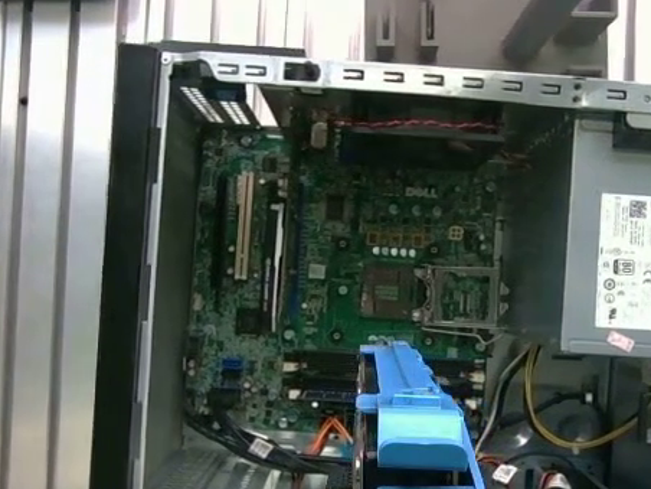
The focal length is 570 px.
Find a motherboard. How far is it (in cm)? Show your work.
Location: (329, 254)
Edges: (193, 267), (501, 292)
Size in the image = sqrt((501 - 193)^2 + (292 - 267)^2) = 309 px
Physical size: about 24.8 cm
Depth = focal length * physical size / size in the image = 570 * 24.8 / 309 = 45.7 cm
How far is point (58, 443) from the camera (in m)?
0.480
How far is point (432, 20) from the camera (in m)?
0.463
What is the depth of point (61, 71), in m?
0.484
